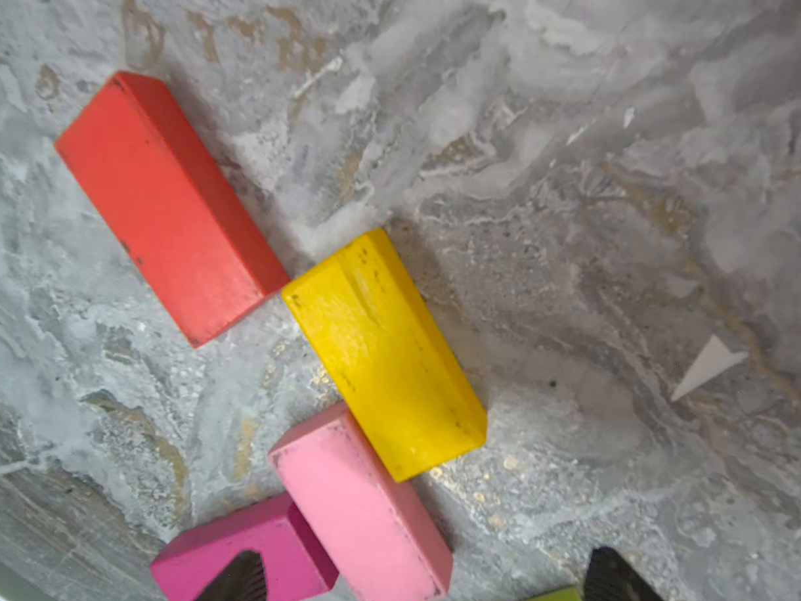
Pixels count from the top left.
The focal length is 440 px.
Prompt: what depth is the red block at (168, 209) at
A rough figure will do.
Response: 11 centimeters

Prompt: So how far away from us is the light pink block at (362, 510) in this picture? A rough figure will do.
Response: 13 centimeters

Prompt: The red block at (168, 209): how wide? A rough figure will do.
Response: 3 centimeters

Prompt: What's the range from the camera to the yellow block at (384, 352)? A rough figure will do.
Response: 11 centimeters

